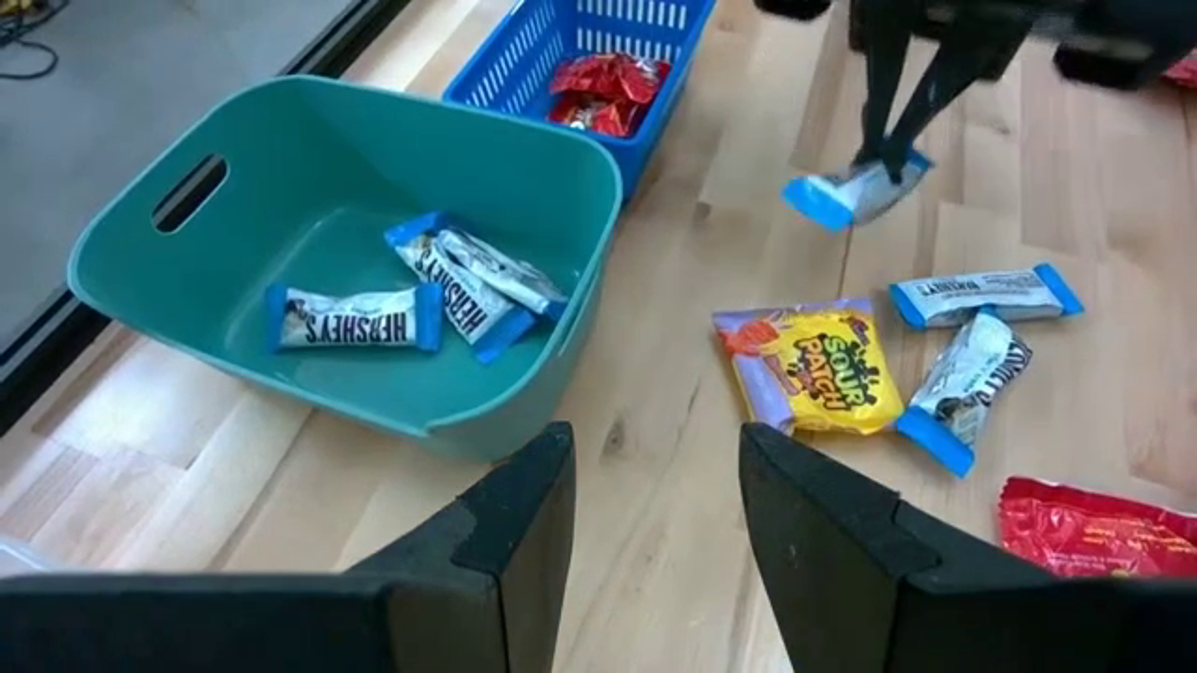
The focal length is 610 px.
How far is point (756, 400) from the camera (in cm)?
26.5
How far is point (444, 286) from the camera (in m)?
0.298
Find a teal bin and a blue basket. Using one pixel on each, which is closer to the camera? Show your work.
Teal bin: at (356, 262), depth: about 32.8 cm
Blue basket: at (560, 55), depth: about 41.3 cm
Compare the depths: 32.8 < 41.3
Answer: teal bin
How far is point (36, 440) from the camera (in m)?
0.284
